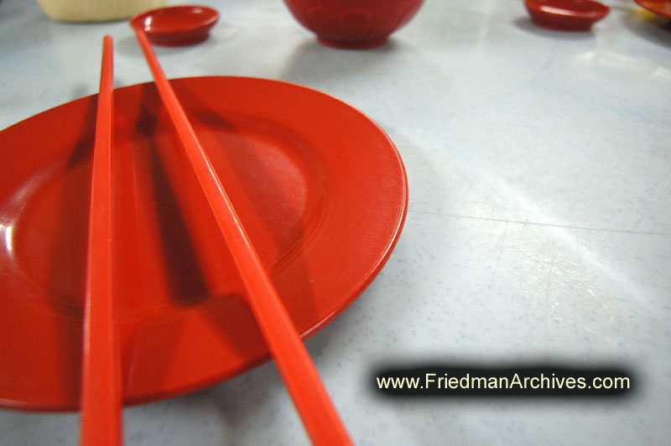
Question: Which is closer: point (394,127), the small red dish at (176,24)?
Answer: point (394,127)

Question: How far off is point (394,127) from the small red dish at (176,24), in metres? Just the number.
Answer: 0.24

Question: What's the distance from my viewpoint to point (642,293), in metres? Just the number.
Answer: 0.18

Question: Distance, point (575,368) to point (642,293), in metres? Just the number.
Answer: 0.05

